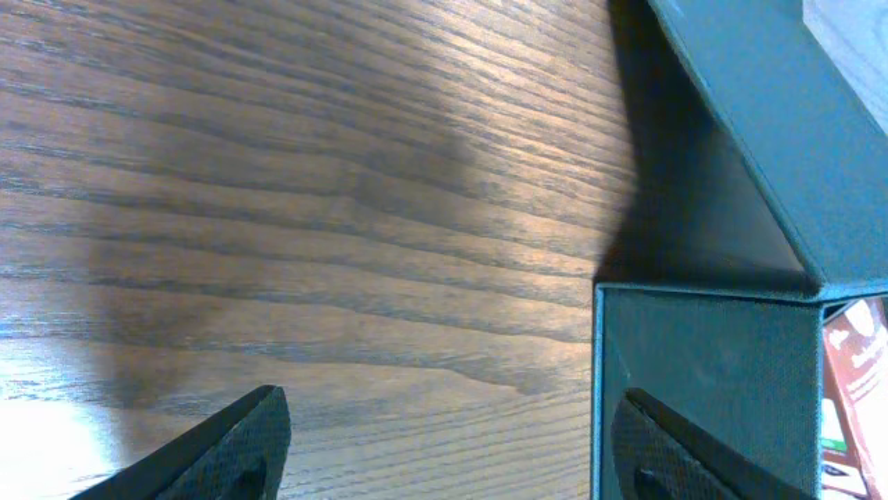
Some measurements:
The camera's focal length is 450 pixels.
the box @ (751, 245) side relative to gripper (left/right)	right
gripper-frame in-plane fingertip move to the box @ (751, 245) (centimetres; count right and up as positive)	(18.2, -4.3)
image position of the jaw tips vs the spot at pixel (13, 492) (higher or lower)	higher
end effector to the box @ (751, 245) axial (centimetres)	17.2
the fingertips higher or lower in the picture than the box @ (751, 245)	lower
